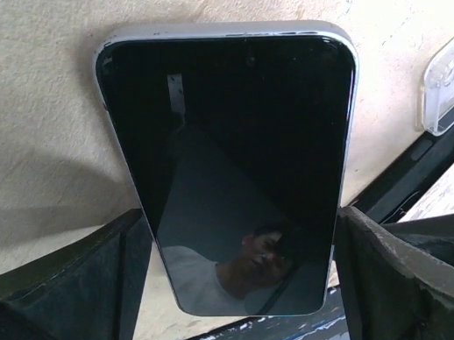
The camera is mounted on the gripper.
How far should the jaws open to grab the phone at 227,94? 70 millimeters
